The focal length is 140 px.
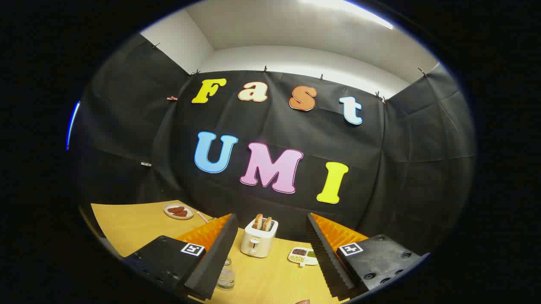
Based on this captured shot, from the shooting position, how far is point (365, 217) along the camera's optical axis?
2.212ft

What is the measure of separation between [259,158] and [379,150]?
842mm

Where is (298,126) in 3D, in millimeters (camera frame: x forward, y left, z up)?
(886, -179, 189)

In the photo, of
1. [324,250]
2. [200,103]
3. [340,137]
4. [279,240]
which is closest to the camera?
[324,250]

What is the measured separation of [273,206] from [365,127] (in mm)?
877

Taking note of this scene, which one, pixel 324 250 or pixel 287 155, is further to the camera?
pixel 287 155

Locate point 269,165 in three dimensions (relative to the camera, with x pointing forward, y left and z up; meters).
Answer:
(0.846, 0.005, -0.092)

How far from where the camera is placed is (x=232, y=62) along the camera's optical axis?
47.15 inches

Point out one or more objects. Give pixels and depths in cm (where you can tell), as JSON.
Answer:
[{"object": "yellow wooden tabletop", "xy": [132, 221]}, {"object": "round plate", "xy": [178, 210], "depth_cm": 68.6}, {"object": "small white divided dish", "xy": [302, 256], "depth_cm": 47.2}, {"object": "white toaster", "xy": [258, 239], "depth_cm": 44.2}, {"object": "bottle", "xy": [227, 275]}]

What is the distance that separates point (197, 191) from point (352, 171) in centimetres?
108.2

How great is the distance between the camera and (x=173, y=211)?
0.657m

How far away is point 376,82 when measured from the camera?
0.910 m

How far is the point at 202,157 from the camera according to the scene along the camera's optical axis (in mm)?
938

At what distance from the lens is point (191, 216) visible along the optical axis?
2.233 ft

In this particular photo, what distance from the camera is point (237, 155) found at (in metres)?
0.896

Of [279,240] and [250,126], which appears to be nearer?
[279,240]

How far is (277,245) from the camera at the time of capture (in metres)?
0.582

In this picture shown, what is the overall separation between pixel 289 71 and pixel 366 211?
139.4 cm
